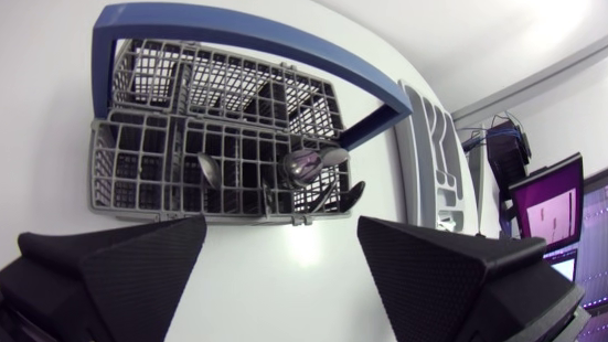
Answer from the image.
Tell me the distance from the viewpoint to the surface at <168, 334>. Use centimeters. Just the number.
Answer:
20.3
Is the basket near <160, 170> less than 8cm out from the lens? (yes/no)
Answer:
no
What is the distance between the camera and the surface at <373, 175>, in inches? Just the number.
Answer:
17.8
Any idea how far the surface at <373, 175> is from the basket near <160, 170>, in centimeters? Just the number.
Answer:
37.9
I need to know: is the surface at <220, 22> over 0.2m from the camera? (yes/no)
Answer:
no
